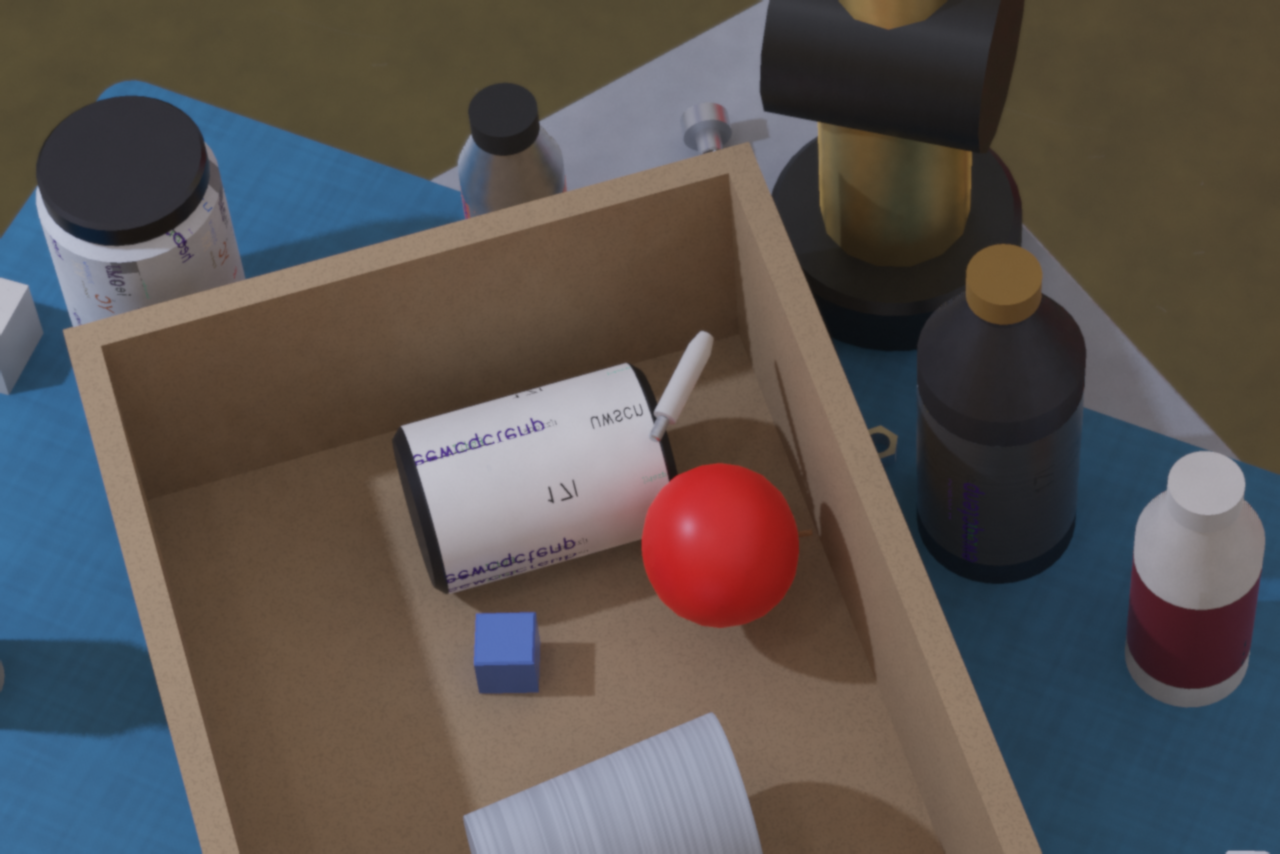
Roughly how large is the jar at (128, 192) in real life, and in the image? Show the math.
Actual size ~ 9.1 cm
Edges: (103, 99), (159, 302)
Size in the image = sqrt((159 - 103)**2 + (302 - 99)**2) = 211 px
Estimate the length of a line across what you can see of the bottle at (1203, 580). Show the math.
Actual size ~ 5.1 cm
Edges: (1132, 571), (1258, 587)
Size in the image = sqrt((1258 - 1132)**2 + (587 - 571)**2) = 127 px
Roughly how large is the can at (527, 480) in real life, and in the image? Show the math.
Actual size ~ 11.2 cm
Edges: (409, 514), (668, 440)
Size in the image = sqrt((668 - 409)**2 + (514 - 440)**2) = 269 px
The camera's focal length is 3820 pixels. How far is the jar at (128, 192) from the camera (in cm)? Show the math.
Distance from the camera = focal length * actual size / size in the image = 3820 * 9.1 / 211 = 164.7 cm
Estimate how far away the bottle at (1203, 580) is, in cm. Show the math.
Distance from the camera = focal length * actual size / size in the image = 3820 * 5.1 / 127 = 153.4 cm
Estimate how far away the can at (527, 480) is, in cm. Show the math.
Distance from the camera = focal length * actual size / size in the image = 3820 * 11.2 / 269 = 159.0 cm
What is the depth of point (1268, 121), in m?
2.798
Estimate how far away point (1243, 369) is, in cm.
267.5
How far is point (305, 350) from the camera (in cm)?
162.7
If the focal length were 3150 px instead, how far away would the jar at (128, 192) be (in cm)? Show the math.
Distance from the camera = focal length * actual size / size in the image = 3150 * 9.1 / 211 = 135.9 cm
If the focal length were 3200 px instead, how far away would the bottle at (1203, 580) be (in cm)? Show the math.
Distance from the camera = focal length * actual size / size in the image = 3200 * 5.1 / 127 = 128.5 cm
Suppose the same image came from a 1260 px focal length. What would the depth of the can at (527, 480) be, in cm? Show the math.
Distance from the camera = focal length * actual size / size in the image = 1260 * 11.2 / 269 = 52.5 cm
